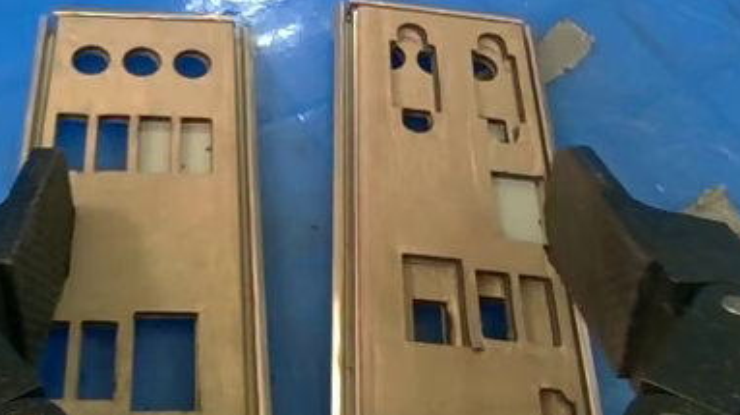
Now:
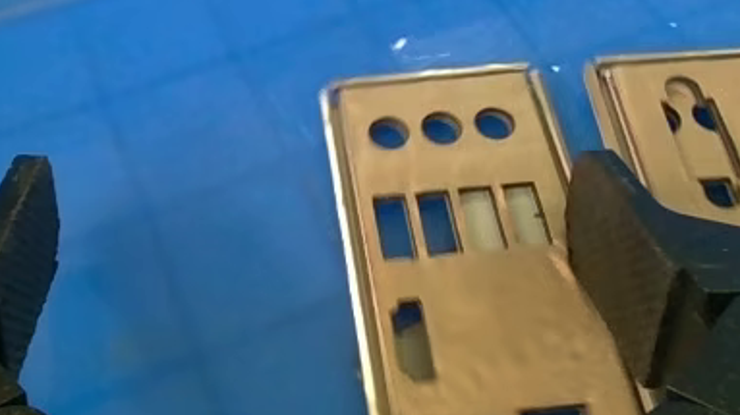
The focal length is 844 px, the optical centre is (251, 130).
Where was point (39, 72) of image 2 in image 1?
out of view
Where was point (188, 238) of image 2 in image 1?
out of view
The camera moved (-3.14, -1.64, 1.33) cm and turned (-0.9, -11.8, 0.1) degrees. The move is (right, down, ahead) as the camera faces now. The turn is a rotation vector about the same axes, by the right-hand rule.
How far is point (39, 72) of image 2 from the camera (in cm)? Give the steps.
In image 1: out of view, so can't triangulate
Depth ≈ 20.1 cm
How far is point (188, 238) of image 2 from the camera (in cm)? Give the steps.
In image 1: out of view, so can't triangulate
Depth ≈ 17.3 cm
